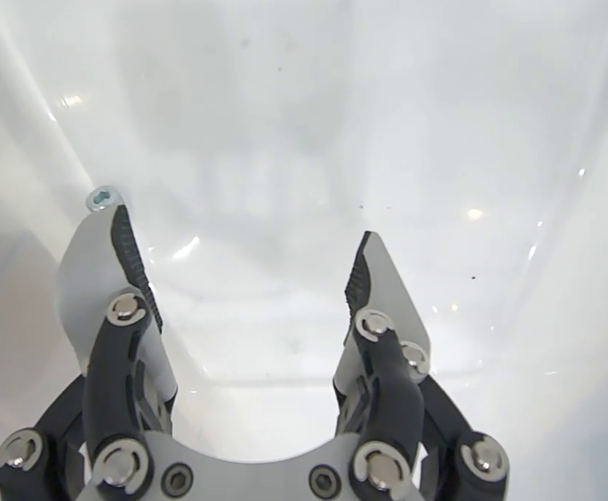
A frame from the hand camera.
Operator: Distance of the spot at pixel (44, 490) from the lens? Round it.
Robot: Estimated at 6 cm.
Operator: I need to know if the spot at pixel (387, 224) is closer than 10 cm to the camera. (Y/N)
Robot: N.
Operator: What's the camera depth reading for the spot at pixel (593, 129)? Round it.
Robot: It's 12 cm away.
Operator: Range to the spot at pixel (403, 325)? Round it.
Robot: Depth: 10 cm.
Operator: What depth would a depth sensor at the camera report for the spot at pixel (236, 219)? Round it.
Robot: Depth: 14 cm.
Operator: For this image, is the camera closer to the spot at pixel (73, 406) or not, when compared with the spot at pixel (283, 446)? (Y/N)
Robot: Y.
